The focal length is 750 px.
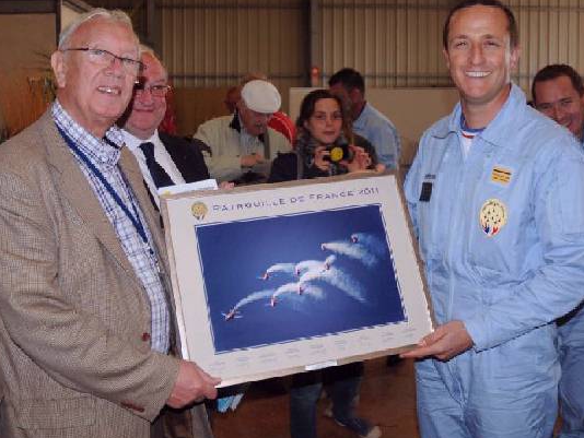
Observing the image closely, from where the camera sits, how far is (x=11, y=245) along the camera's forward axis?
1.65m

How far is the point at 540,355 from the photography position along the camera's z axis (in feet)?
6.65

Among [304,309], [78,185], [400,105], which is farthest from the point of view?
[400,105]

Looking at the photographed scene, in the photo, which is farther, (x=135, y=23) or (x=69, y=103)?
(x=135, y=23)

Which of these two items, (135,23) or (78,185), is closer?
(78,185)

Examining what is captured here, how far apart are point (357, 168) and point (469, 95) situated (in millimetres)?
1303

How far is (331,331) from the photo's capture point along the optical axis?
2.11 metres

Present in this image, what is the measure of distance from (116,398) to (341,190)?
869 mm

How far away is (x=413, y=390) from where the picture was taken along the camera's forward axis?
4806mm

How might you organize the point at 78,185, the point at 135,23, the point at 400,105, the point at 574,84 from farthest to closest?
the point at 135,23 > the point at 400,105 > the point at 574,84 > the point at 78,185

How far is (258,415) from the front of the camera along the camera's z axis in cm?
440

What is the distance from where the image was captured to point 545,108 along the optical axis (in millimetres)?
3179

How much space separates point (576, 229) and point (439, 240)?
38 cm

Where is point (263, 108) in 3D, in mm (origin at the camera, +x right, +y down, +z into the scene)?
(-166, -633, 4307)

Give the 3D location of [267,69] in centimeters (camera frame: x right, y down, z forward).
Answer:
(-50, -306, 1532)

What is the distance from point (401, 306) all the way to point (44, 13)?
629 centimetres

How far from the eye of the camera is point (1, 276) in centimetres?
166

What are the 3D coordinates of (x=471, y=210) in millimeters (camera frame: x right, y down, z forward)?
(476, -23, 1998)

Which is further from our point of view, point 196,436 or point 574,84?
point 574,84

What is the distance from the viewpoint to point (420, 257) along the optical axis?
220 cm

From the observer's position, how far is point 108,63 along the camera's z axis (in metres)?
1.89

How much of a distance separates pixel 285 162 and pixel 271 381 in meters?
2.11

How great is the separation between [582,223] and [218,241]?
941 millimetres
